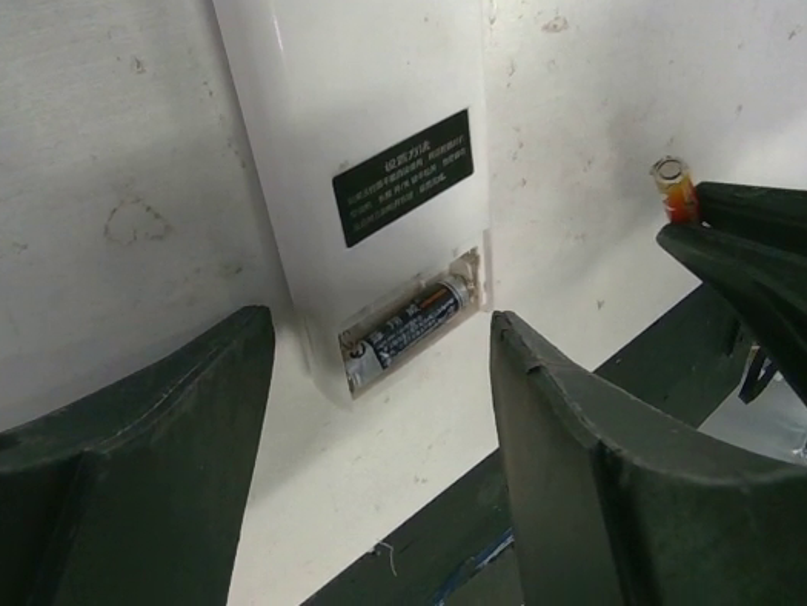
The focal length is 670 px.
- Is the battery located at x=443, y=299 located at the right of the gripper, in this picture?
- Yes
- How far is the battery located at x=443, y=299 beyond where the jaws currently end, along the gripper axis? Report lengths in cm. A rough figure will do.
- 2 centimeters
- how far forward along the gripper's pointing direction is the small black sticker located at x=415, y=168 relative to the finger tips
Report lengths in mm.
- 20 millimeters
